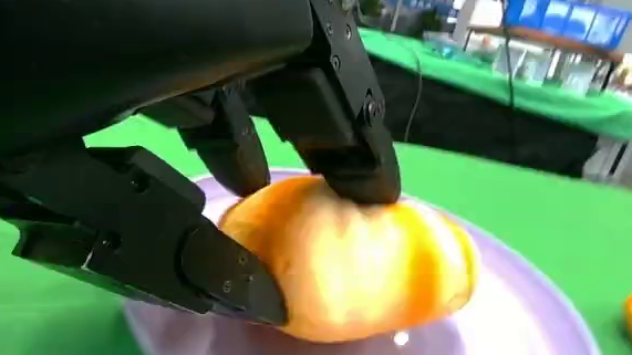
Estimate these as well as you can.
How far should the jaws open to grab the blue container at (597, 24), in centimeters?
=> 6.7cm
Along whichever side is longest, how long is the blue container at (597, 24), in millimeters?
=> 225mm
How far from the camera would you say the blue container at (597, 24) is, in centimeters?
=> 84.5cm
